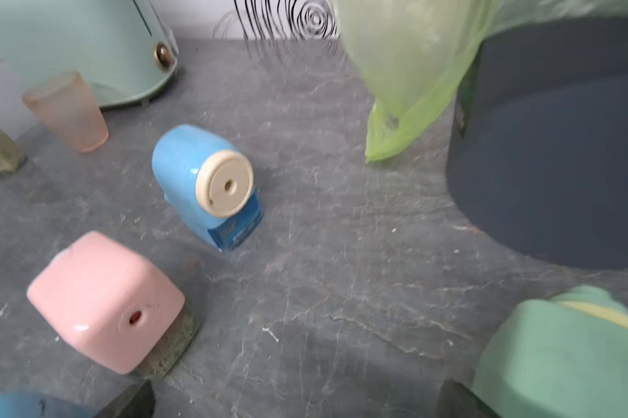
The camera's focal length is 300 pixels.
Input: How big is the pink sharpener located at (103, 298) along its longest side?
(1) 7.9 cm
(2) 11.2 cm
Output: 1
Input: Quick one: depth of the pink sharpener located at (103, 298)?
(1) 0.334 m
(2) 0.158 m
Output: 2
